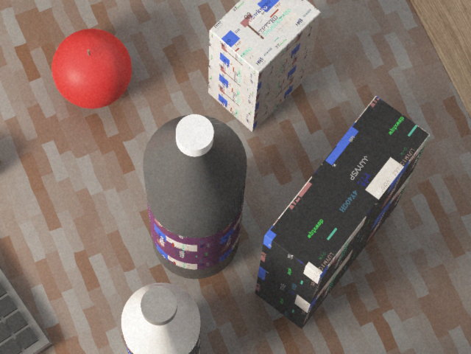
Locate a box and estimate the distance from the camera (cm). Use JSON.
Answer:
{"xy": [338, 211], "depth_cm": 117.2}

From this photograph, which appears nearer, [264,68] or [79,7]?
[264,68]

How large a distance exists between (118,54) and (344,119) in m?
0.24

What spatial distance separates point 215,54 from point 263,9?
0.220 feet

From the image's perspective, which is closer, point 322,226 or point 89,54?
point 322,226

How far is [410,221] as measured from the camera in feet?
4.59

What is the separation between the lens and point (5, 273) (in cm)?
135.9

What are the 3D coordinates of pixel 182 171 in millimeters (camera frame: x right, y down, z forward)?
(-43, -4, 1122)

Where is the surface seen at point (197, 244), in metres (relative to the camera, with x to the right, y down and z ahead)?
(-0.034, 0.061, 1.248)

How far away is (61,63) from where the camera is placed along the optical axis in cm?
137.1

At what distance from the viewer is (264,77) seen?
51.11 inches

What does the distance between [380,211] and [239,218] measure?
5.12 inches

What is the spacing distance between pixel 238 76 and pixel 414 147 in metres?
0.21

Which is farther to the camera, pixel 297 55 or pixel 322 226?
pixel 297 55

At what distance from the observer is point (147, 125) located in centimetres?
142.2

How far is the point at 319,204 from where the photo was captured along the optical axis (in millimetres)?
1173

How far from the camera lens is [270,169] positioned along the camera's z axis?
1.41 metres

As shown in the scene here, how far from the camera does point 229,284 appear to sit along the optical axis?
1373 millimetres
